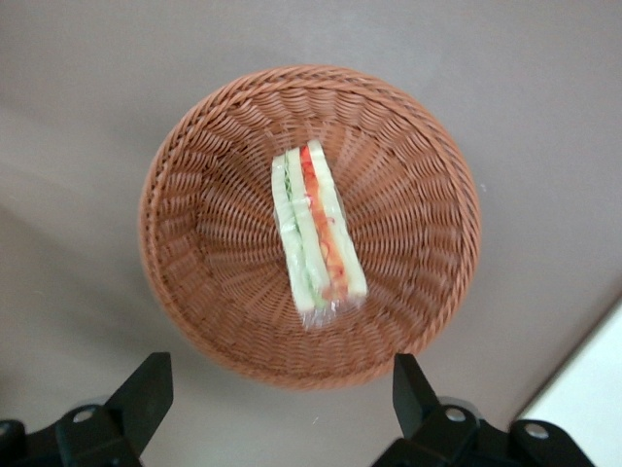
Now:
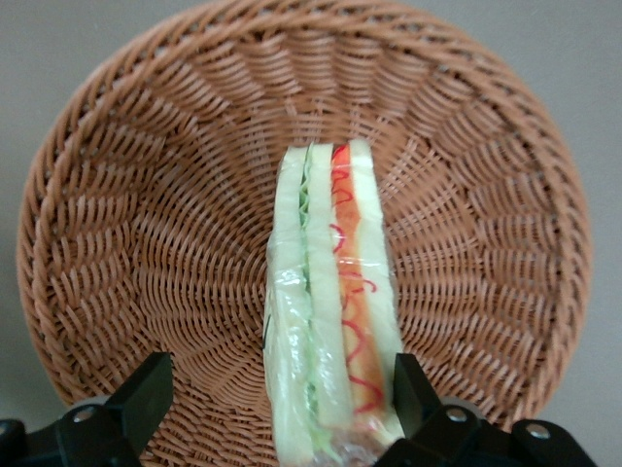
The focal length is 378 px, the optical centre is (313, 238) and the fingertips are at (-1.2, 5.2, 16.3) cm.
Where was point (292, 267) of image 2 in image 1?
[286, 221]
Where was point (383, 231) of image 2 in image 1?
[335, 189]
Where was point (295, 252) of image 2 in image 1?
[287, 213]
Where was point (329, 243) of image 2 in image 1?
[305, 204]
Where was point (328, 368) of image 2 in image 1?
[314, 265]
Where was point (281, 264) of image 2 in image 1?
[281, 221]
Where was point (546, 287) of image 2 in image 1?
[451, 197]
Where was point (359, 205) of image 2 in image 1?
[318, 179]
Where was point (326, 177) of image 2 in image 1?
[298, 168]
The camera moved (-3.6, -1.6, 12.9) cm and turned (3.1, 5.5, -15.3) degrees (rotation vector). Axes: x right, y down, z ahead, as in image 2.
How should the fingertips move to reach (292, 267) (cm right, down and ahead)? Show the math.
Match in image 1: (286, 221)
Lens distortion: small
Corrected for the turn = (286, 221) rotated by (-3.1, -5.5, 15.3) degrees = (252, 230)
Disparity in x = 252 − 292 = -40 px
Pixels from centre = 252 − 313 = -61 px
Depth = (focal length × move right − pixels from centre × move ahead) / disparity = (378 × (-3.6) − (-61) × 12.9) / (-40) = (-1360.8 − (-786.9)) / (-40) = -573.9 / (-40) = 14.3 cm
Right of the camera = (x − centre x) × depth / focal length = (292 − 313) × 14.3 / 378 = -0.8 cm
Down from the camera = (y − centre y) × depth / focal length = (267 − 238) × 14.3 / 378 = 1.1 cm
Offset = (right, down, depth) − fingertips = (-0.8, 1.1, 14.3) − (-1.2, 5.2, 16.3) = (0.4, -4.1, -2.0) cm
Between the fingers? no
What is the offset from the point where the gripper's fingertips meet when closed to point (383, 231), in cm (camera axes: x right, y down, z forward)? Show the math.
Match in image 1: (335, 189)
Lens distortion: small
Corrected for the turn = (335, 189) rotated by (-3.1, -5.5, 15.3) degrees = (308, 212)
Disparity in x = 308 − 383 = -75 px
Pixels from centre = 308 − 313 = -5 px
Depth = (focal length × move right − pixels from centre × move ahead) / disparity = (378 × (-3.6) − (-5) × 12.9) / (-75) = (-1360.8 − (-64.5)) / (-75) = -1296.3 / (-75) = 17.3 cm
Right of the camera = (x − centre x) × depth / focal length = (383 − 313) × 17.3 / 378 = 3.2 cm
Down from the camera = (y − centre y) × depth / focal length = (231 − 238) × 17.3 / 378 = -0.3 cm
Offset = (right, down, depth) − fingertips = (3.2, -0.3, 17.3) − (-1.2, 5.2, 16.3) = (4.4, -5.5, 1.0) cm
Between the fingers? no
